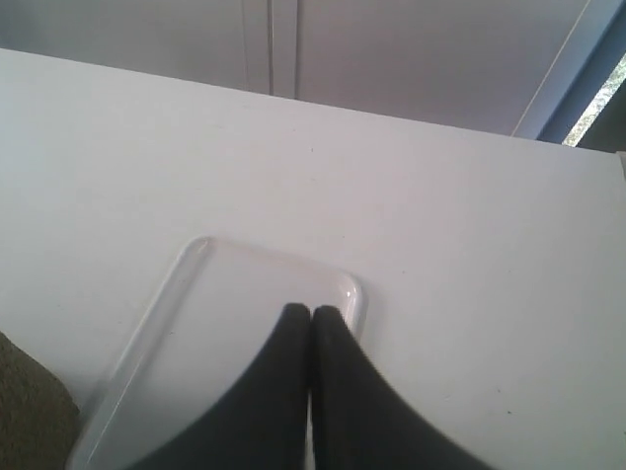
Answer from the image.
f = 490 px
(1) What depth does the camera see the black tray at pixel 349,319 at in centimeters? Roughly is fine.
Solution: I don't see any black tray in this image.
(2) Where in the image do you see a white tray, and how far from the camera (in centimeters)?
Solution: 194,325, 48 centimeters
